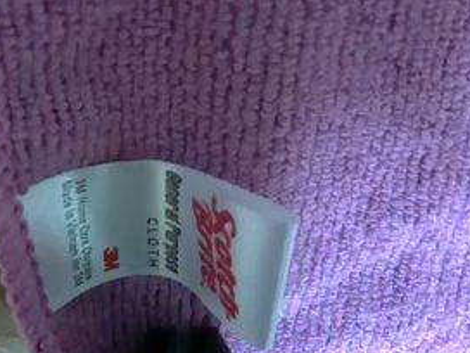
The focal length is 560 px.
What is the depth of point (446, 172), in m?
0.086
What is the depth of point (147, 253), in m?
0.087
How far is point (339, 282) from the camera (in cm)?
9.2
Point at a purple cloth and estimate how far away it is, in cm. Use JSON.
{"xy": [400, 32], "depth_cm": 7.4}
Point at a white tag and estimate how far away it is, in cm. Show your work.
Position in the image: (137, 217)
Edge pixels: (28, 222), (288, 268)
Apparent size = sqrt((288 - 28)**2 + (268 - 222)**2) = 264 px
Actual size ~ 3.9 cm
Distance = focal length * actual size / apparent size = 560 * 3.9 / 264 = 8.3 cm
